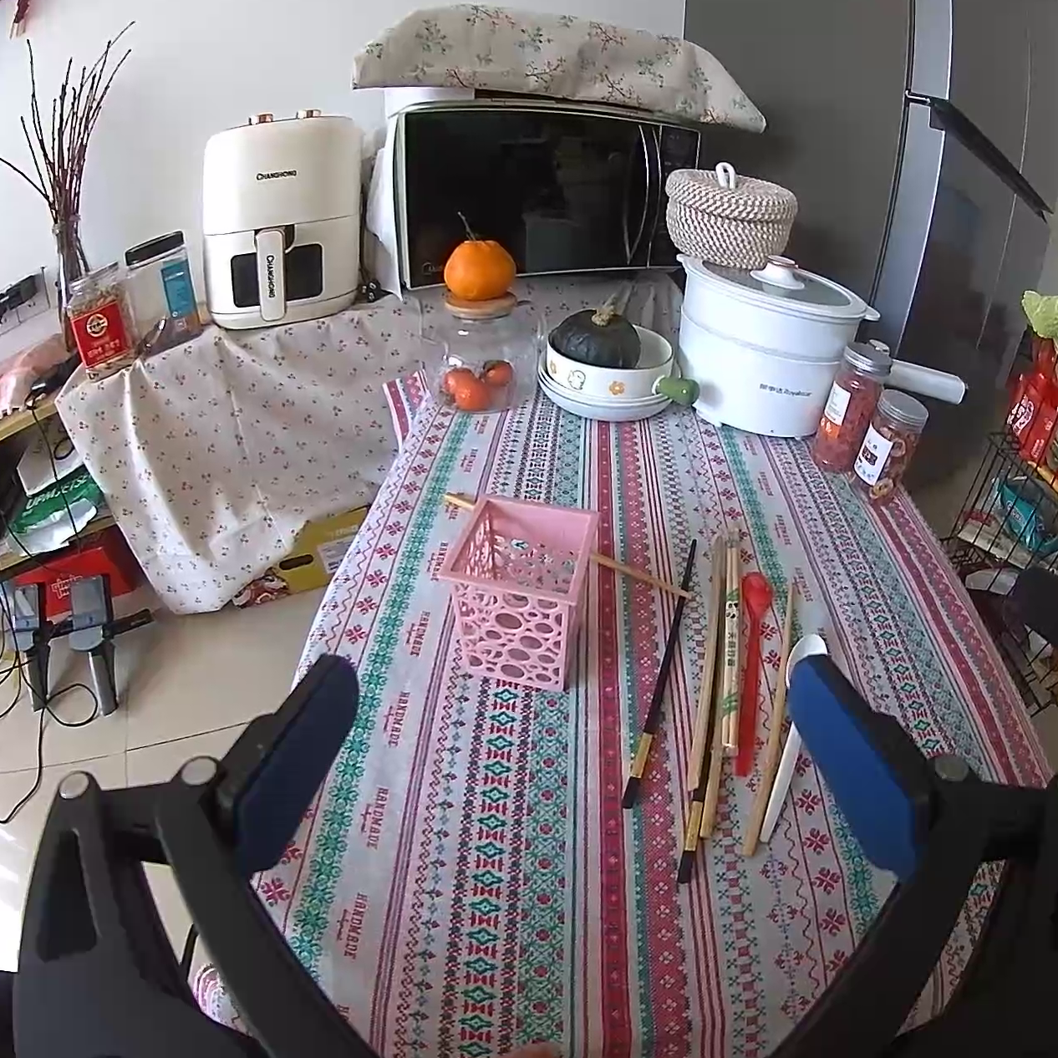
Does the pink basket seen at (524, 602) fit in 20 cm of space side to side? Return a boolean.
True

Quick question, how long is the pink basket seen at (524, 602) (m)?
close to 0.117 m

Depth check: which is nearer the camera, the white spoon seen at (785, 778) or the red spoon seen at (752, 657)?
Going with the white spoon.

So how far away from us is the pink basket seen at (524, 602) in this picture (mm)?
273 mm or so.

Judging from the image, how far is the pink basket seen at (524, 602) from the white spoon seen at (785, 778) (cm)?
They're about 19.6 cm apart.

